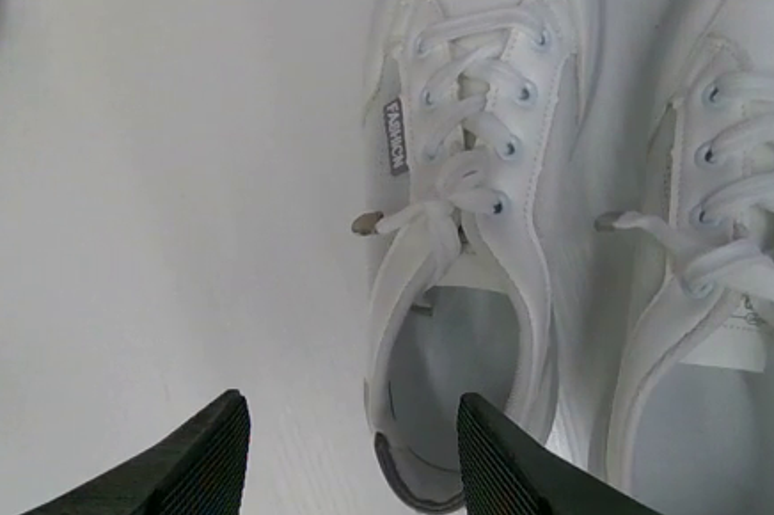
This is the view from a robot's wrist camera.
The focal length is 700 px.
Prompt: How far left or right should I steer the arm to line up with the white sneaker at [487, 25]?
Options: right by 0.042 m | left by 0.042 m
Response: right by 0.042 m

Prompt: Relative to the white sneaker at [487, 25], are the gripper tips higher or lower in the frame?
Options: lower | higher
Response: lower

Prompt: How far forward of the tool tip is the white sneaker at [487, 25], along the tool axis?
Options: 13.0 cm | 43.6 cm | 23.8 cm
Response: 13.0 cm

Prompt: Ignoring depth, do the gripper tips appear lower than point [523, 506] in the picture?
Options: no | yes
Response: no

